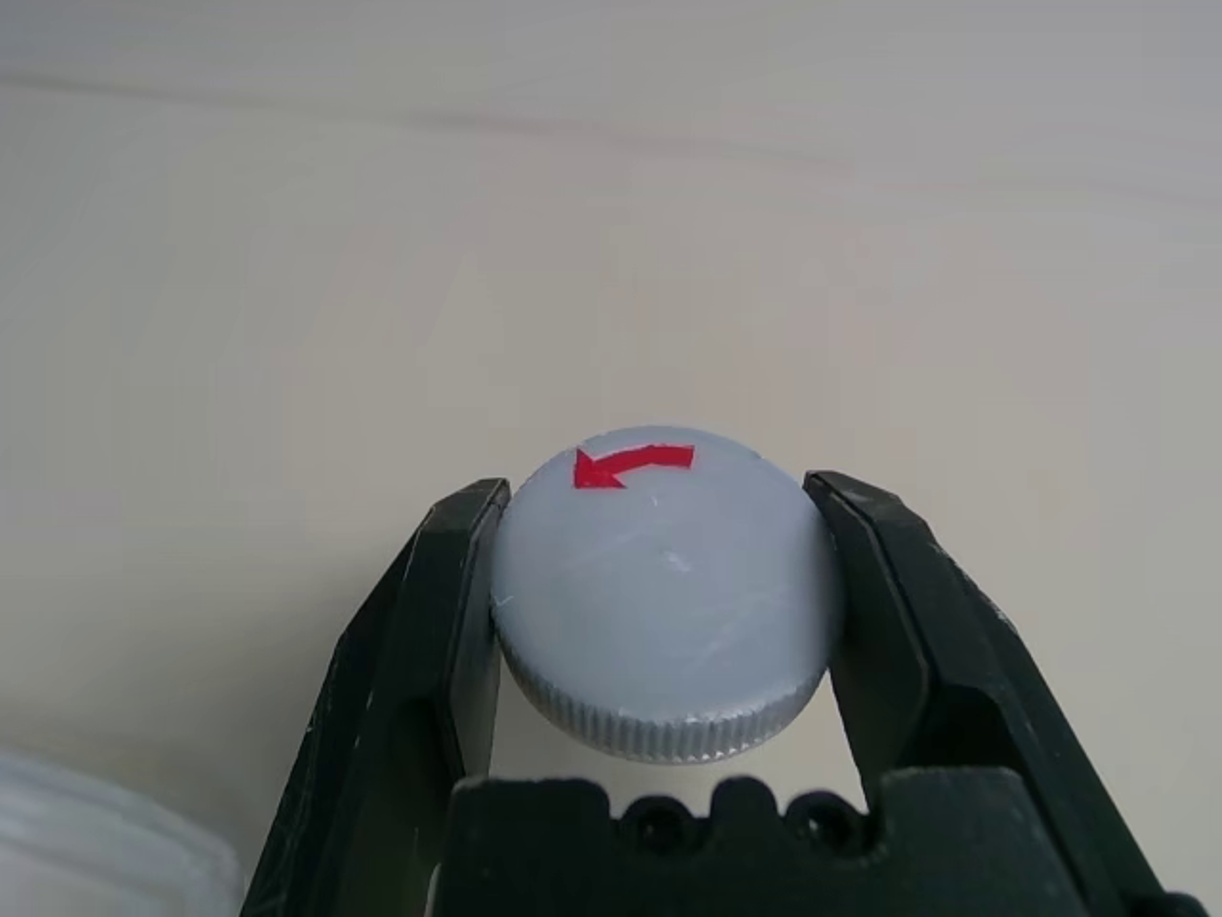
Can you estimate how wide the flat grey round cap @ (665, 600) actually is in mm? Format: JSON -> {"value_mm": 47}
